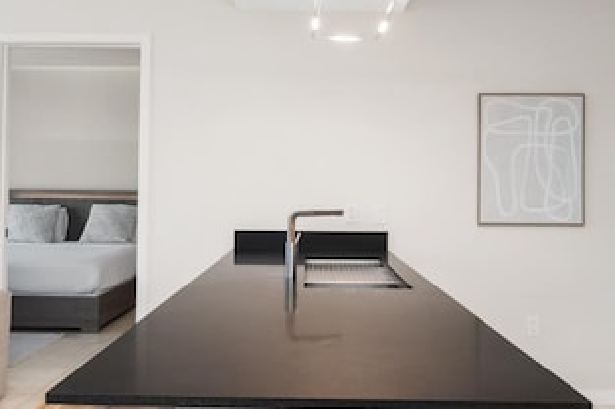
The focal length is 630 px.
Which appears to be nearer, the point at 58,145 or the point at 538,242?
the point at 538,242

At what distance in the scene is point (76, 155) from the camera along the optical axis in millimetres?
7207

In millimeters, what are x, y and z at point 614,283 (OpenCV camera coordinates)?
(1826, 467, 3789)

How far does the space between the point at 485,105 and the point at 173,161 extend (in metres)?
1.90

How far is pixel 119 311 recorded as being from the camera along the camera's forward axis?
5766 mm

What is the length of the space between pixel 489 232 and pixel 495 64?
1008 millimetres

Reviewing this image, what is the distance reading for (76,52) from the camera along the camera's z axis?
6863 millimetres

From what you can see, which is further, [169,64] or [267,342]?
[169,64]

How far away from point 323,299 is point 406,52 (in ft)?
6.92

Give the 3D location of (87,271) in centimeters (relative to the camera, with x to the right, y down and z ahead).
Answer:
(-182, 55, 520)

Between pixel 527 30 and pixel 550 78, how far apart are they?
318 mm

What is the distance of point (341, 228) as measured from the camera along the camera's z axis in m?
3.76

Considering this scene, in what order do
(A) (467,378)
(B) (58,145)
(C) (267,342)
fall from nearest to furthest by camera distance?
(A) (467,378)
(C) (267,342)
(B) (58,145)

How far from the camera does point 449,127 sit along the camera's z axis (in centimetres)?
376

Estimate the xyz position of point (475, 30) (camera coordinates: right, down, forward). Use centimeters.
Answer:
(101, -105, 375)

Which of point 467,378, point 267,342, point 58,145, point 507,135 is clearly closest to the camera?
point 467,378

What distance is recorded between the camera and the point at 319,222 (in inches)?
150

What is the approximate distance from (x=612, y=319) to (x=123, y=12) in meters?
3.46

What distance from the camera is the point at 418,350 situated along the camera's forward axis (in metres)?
1.47

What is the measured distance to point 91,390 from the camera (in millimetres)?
1147

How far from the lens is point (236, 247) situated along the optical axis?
372cm

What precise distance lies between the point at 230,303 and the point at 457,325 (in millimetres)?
727
